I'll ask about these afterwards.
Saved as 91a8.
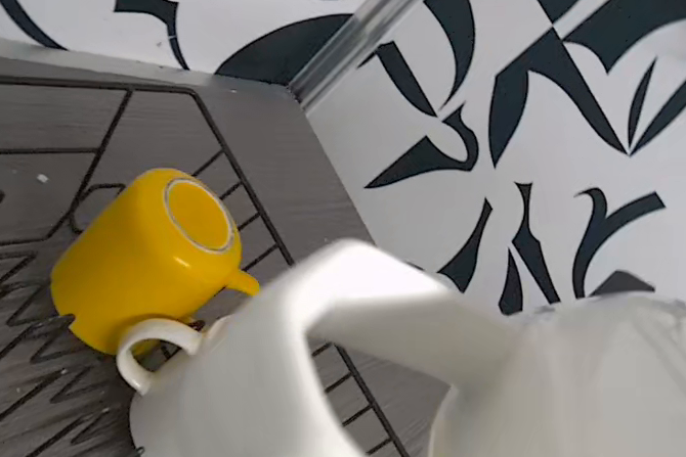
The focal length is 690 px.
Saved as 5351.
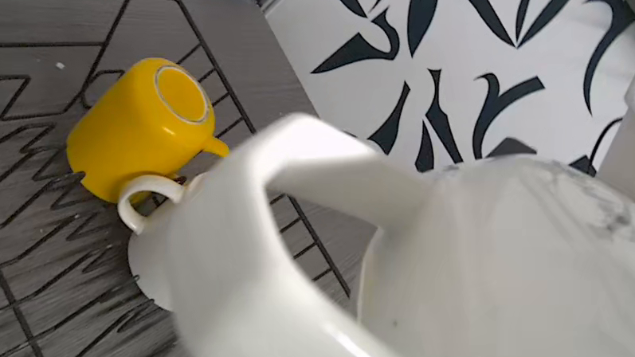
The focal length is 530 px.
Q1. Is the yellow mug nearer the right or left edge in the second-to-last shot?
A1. Left

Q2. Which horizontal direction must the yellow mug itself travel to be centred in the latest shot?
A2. Right

